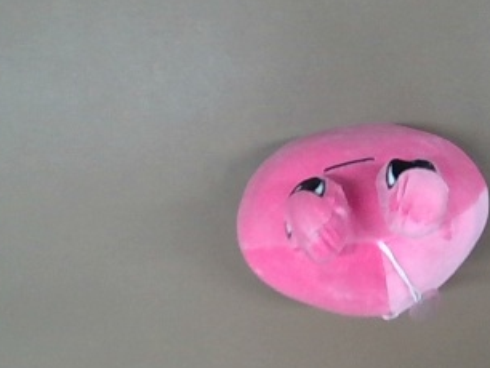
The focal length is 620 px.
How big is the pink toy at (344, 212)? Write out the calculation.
Physical size: about 17.0 cm
Edge pixels: (247, 188), (472, 245)
Apparent size = sqrt((472 - 247)^2 + (245 - 188)^2) = 232 px
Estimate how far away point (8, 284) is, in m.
0.586
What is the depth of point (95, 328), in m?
0.589
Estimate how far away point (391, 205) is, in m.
0.369
